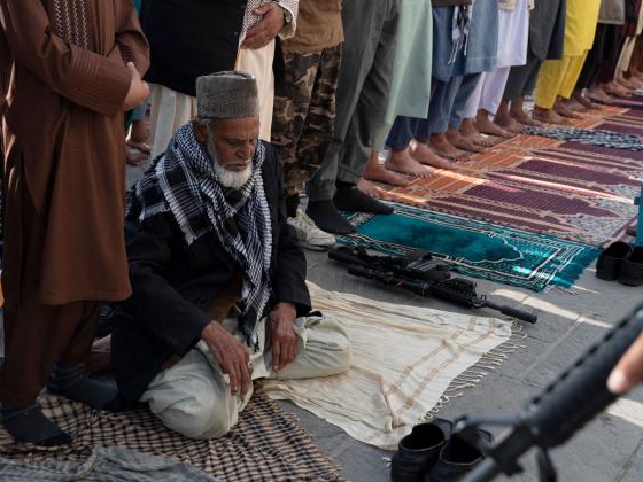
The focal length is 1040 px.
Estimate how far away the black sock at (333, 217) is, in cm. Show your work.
Edge pixels: (313, 200), (344, 236)
Physical size across the line of sight ~ 23.1 cm
Apparent size = sqrt((344 - 313)**2 + (236 - 200)**2) = 48 px
Depth = focal length * physical size / apparent size = 1040 * 23.1 / 48 = 500.5 cm
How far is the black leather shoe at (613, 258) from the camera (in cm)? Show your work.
Edge pixels: (619, 240), (602, 280)
Physical size across the line of sight ~ 19.0 cm
Apparent size = sqrt((619 - 602)**2 + (280 - 240)**2) = 43 px
Depth = focal length * physical size / apparent size = 1040 * 19.0 / 43 = 459.5 cm
